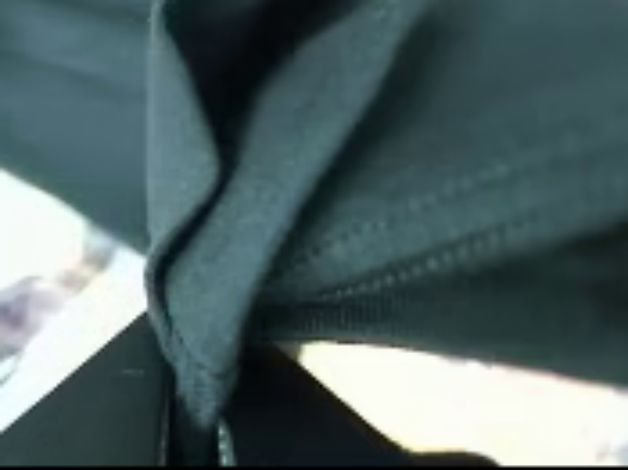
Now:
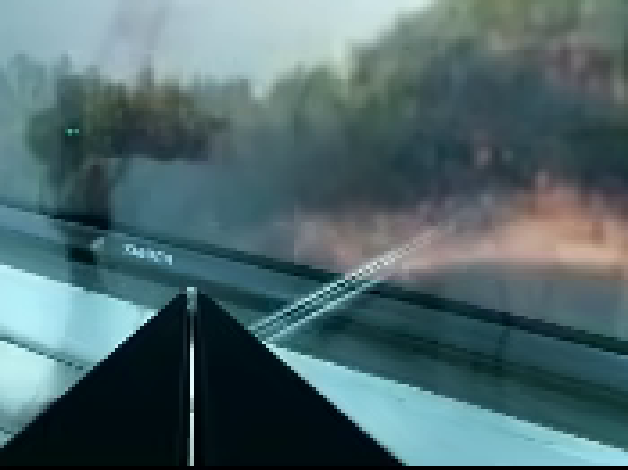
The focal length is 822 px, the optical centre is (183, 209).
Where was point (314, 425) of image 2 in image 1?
on the gripper
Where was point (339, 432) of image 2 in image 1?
on the gripper
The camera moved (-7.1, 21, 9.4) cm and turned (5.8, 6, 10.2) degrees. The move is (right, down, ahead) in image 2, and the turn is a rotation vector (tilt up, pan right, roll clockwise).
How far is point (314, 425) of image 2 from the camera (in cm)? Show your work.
In image 1: it moves with the camera, so can't triangulate
Depth by eye ~ 15.1 cm
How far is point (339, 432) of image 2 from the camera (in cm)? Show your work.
In image 1: it moves with the camera, so can't triangulate
Depth by eye ~ 14.9 cm
